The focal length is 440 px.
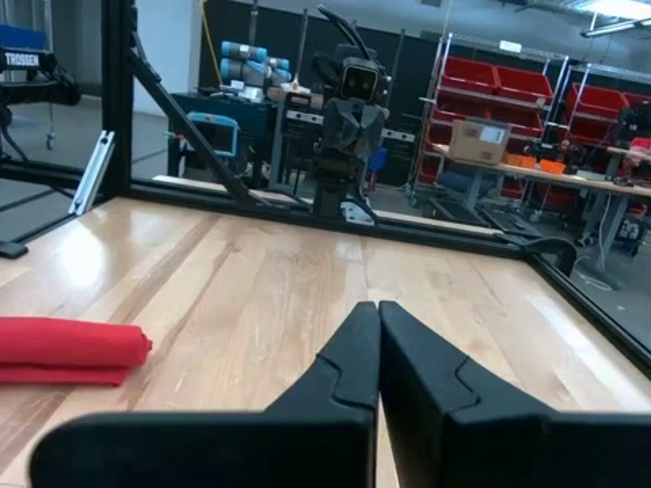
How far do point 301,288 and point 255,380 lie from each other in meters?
0.180

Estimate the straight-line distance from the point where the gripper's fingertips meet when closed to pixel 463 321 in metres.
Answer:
0.436

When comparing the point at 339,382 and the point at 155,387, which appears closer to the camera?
the point at 339,382

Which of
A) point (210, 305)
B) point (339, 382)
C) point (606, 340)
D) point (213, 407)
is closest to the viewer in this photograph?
point (339, 382)

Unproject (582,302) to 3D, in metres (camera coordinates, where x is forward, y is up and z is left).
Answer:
(0.598, -0.082, -0.357)

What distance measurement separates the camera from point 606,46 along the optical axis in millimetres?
3860

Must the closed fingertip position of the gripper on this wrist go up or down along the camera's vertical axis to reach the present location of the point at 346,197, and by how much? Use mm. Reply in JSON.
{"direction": "up", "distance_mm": 99}

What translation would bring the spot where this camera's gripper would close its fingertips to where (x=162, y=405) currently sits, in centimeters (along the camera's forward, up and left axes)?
(21.1, -9.9, 13.2)

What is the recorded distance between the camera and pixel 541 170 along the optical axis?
2957mm

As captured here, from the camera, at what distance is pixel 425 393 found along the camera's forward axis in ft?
0.219

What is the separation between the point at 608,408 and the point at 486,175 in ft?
10.417

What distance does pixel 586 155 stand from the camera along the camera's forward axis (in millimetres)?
3366

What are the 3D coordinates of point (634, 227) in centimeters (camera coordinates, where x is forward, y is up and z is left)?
(353.1, 14.1, -254.1)

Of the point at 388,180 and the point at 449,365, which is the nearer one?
the point at 449,365

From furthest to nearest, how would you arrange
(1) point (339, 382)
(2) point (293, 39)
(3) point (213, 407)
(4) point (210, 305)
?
(2) point (293, 39) > (4) point (210, 305) > (3) point (213, 407) > (1) point (339, 382)

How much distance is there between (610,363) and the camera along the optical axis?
475 mm

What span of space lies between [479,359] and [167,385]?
0.297 metres

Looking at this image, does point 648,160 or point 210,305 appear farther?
point 648,160

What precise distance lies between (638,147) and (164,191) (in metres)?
3.842

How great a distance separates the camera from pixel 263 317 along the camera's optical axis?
17.89 inches

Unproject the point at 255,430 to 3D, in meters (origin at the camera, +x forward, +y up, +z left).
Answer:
(0.035, -0.015, 0.006)

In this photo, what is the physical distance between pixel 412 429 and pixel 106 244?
0.564 metres

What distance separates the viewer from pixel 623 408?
402 mm

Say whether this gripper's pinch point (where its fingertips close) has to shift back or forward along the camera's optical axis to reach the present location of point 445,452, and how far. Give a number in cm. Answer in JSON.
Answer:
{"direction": "back", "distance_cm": 4.9}

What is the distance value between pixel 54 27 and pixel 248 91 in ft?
8.893

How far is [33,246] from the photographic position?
20.57 inches

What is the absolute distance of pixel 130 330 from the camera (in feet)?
1.127
